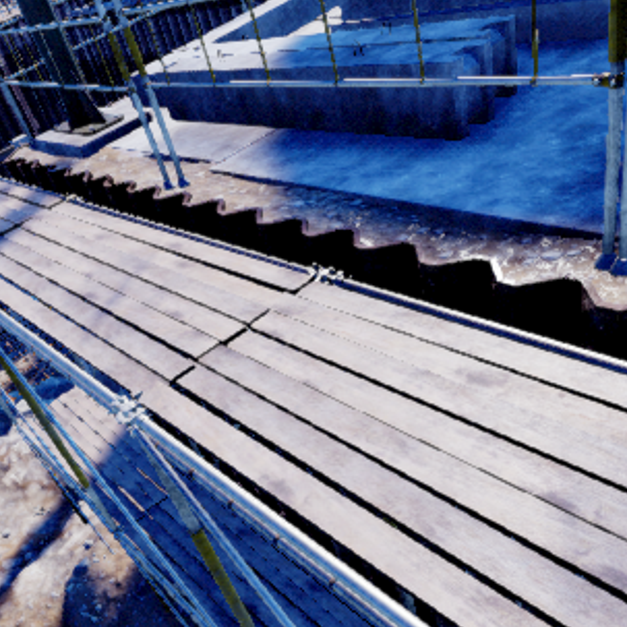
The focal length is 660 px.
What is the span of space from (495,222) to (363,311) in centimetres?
91

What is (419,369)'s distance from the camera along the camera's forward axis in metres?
3.16

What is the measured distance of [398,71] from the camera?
5.17 m

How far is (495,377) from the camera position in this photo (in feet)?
9.83

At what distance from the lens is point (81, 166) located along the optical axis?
7575 mm

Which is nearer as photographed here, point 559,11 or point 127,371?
point 127,371

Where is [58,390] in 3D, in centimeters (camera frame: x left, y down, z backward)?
(693, 214, -1748)

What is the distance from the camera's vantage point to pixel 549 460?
2.47m

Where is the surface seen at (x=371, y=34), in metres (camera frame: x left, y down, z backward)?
(-0.45, -2.22, -6.17)

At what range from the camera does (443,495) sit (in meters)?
2.46

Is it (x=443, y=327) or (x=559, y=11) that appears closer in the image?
(x=443, y=327)

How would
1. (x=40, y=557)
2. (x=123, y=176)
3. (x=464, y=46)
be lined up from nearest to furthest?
(x=464, y=46), (x=123, y=176), (x=40, y=557)

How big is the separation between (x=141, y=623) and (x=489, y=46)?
8757 mm

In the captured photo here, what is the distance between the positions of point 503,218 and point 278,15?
23.2 ft

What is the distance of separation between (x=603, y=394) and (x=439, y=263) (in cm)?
121

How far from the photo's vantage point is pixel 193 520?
13.0 feet

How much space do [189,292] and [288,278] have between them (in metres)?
0.71

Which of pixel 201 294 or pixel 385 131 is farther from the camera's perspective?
pixel 385 131

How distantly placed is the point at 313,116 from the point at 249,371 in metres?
3.23

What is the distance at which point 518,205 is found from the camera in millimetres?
3977

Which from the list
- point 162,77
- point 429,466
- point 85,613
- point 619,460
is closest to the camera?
point 619,460

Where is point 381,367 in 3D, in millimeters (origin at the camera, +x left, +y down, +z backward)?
(-323, 285, -3248)

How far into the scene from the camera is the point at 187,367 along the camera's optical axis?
3655 millimetres
